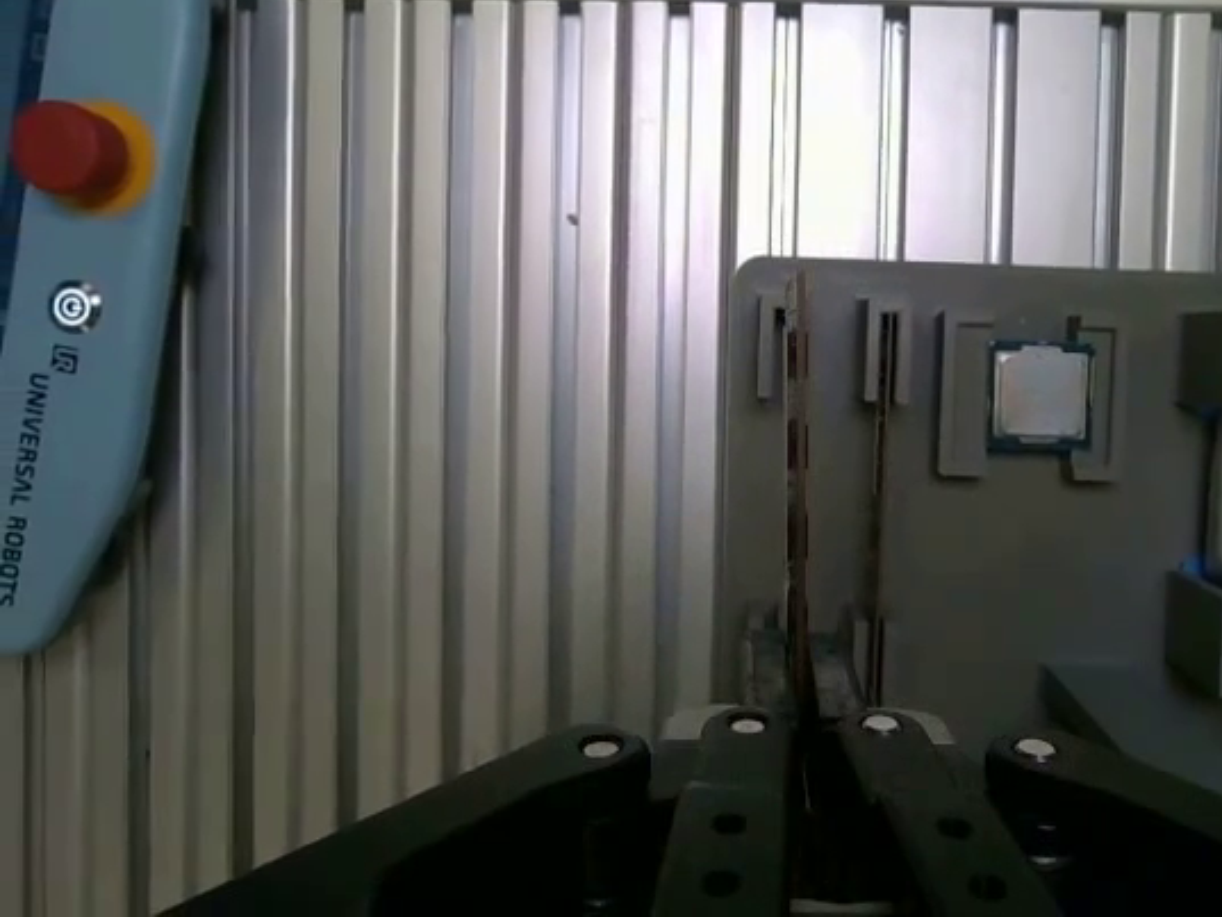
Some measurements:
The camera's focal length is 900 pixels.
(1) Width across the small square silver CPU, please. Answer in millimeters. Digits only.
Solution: 33
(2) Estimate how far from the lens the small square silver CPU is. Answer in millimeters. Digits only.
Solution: 309
